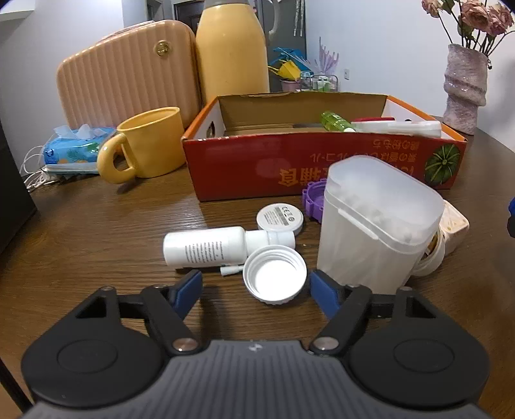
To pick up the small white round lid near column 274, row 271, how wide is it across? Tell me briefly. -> Close to 4.1 cm.
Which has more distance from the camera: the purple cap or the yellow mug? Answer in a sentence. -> I'd go with the yellow mug.
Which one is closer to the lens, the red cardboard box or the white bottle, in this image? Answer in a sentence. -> It's the white bottle.
